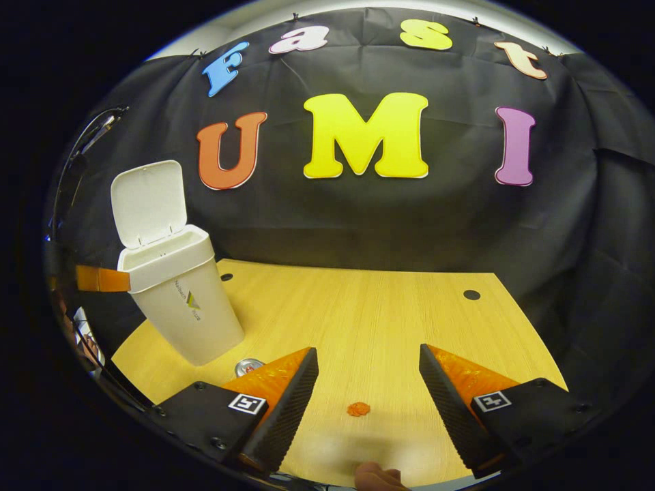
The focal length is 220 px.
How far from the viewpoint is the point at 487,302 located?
0.472 metres

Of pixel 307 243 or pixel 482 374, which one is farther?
pixel 307 243

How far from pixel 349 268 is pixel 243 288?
36.5 centimetres

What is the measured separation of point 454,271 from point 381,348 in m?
0.428

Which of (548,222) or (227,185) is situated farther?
(227,185)

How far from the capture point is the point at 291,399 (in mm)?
82

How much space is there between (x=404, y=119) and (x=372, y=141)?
0.118 metres

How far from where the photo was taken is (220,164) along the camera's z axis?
0.688 m

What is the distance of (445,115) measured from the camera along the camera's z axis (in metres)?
0.441

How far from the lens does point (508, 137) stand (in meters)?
0.390

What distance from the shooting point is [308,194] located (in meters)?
0.649

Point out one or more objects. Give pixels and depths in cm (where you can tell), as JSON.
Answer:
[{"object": "bench", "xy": [368, 307], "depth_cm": 54.1}, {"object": "can", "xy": [248, 367]}]

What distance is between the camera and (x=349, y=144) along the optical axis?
55.6 centimetres

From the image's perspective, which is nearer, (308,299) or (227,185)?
(308,299)

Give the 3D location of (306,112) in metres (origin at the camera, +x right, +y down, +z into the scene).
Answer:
(-0.089, -0.455, 0.552)

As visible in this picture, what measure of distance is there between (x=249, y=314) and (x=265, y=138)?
597 millimetres

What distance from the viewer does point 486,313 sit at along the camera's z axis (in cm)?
43.2

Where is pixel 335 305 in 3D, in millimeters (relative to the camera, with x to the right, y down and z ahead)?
(17, 180, 559)
